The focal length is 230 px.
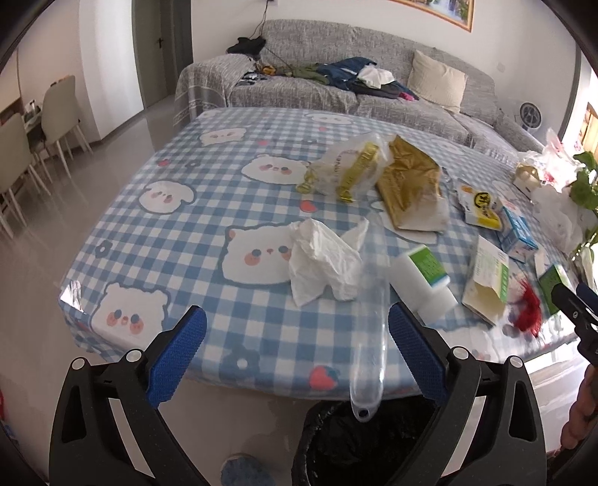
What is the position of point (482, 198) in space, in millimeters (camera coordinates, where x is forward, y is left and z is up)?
(305, -330, 83)

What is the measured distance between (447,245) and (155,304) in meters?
0.34

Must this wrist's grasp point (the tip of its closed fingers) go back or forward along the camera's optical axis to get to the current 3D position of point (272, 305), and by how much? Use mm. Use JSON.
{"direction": "forward", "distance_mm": 66}

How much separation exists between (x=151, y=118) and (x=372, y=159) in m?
3.00

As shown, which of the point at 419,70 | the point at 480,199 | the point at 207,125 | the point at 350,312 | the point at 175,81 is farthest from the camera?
the point at 175,81

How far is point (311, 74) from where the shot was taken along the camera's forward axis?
1051mm

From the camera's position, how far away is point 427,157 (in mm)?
255

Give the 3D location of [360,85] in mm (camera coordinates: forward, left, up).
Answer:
(964, -335, 841)

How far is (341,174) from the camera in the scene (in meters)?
0.26

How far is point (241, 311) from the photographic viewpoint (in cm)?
19.2

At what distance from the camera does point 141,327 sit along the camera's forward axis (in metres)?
0.17

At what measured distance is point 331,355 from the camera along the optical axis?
0.559 ft

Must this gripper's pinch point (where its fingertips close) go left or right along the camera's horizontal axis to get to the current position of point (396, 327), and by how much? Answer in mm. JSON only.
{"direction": "right", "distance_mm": 49}

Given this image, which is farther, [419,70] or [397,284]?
[419,70]

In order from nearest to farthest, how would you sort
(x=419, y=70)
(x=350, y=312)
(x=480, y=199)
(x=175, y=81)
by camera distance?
(x=350, y=312) < (x=480, y=199) < (x=419, y=70) < (x=175, y=81)

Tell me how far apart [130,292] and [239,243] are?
13.3 cm

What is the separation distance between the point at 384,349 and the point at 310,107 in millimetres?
1055

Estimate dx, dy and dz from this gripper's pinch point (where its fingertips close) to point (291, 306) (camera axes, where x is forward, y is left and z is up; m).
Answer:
(0.067, 0.005, -0.019)

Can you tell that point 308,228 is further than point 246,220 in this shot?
No

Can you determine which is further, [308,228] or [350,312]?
[308,228]

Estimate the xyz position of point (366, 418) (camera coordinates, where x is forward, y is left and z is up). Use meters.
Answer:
(0.126, -0.051, -0.125)

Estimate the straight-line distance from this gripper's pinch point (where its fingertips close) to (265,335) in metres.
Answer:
0.07

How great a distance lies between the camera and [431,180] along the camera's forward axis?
22.8 centimetres

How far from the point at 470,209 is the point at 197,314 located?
1.283ft

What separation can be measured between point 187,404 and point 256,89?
1.26 meters

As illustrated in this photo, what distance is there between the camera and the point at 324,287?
0.21 metres

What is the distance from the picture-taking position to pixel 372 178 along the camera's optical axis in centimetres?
26.4
